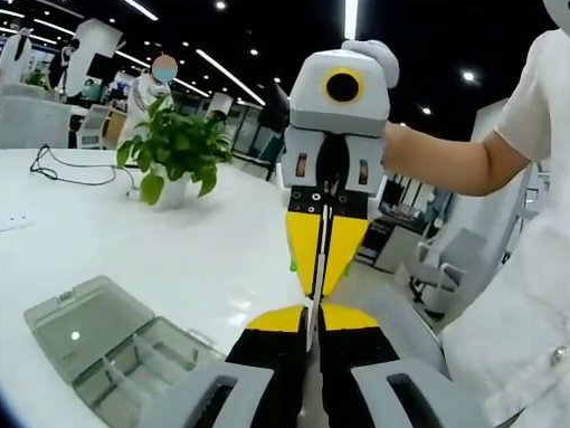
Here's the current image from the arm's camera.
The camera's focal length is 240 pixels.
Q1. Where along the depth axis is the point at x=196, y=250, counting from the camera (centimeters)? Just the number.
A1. 50.5

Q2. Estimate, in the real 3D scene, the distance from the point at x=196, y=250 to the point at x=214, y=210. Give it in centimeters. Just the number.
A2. 30.8

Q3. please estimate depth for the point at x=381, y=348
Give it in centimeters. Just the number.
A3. 6.5

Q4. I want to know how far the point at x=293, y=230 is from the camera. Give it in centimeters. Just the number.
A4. 13.2

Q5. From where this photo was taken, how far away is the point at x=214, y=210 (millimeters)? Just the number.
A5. 794

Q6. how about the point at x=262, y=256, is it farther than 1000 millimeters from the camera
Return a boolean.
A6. false

